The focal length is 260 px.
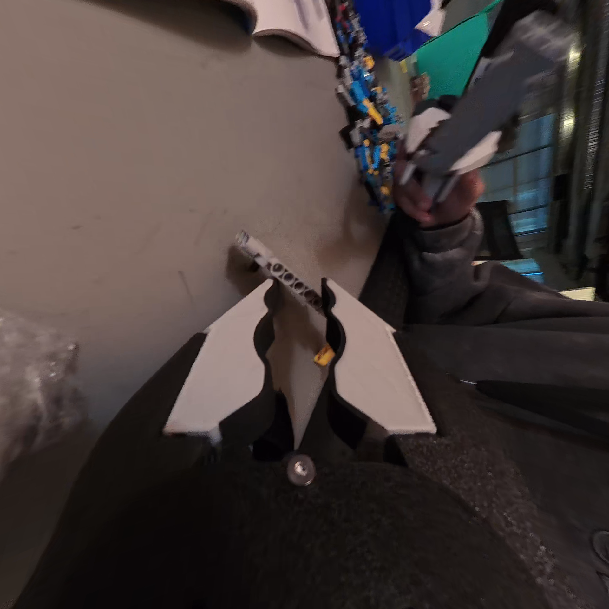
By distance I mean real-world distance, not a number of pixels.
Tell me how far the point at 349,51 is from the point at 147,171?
379 millimetres

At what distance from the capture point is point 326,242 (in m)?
0.243

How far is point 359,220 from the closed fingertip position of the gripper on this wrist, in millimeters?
207

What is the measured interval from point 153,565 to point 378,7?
60.3cm

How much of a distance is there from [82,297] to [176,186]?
0.064m

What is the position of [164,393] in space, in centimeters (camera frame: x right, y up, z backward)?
(-3.9, -2.5, -7.1)

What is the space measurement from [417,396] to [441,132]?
16.9 cm

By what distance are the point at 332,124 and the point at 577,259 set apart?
6731 mm

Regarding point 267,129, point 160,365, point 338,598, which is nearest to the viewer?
point 338,598

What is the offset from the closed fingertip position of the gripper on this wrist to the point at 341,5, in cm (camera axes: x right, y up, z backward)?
(4.8, 37.8, -18.3)

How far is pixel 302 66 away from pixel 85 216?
24.9 centimetres

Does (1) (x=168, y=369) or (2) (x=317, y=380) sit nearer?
(1) (x=168, y=369)

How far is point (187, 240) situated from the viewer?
0.398ft

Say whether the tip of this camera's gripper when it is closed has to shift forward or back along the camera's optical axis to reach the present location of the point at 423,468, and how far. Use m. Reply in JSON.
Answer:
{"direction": "back", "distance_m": 0.097}

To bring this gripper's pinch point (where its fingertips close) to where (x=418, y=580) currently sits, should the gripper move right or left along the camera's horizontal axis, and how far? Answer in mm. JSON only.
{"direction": "right", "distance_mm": 17}

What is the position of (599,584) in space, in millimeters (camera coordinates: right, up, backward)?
(206, -196, -179)

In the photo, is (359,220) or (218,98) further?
(359,220)

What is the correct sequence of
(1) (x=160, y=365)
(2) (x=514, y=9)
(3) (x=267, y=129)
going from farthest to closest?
(2) (x=514, y=9), (3) (x=267, y=129), (1) (x=160, y=365)

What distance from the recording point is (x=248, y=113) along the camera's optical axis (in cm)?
16.6

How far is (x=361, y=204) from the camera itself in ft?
1.107

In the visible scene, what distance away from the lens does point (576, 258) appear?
4739 millimetres

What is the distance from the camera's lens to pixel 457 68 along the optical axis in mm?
1061

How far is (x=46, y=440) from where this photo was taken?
0.056 meters

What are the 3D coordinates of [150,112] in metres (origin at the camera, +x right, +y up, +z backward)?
(-0.067, 0.084, -0.112)

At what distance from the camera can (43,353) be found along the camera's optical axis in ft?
0.212

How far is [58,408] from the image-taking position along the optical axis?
2.37 inches
